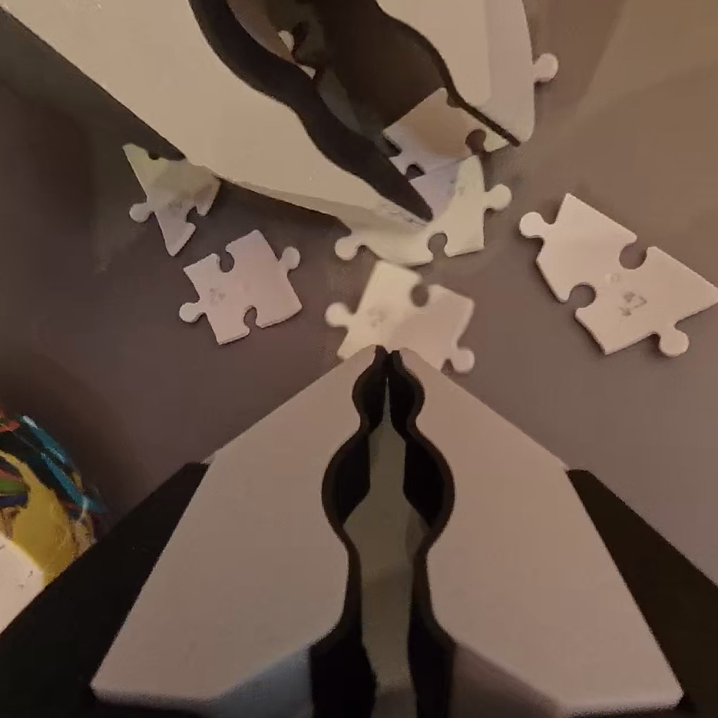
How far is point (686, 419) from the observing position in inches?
5.12

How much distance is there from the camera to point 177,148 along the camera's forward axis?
134mm

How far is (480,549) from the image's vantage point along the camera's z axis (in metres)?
0.079

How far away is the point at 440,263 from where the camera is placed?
6.25 inches

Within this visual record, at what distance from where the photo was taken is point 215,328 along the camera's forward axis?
7.17 inches

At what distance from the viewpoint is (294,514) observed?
0.086 metres

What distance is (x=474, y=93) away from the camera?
0.410ft
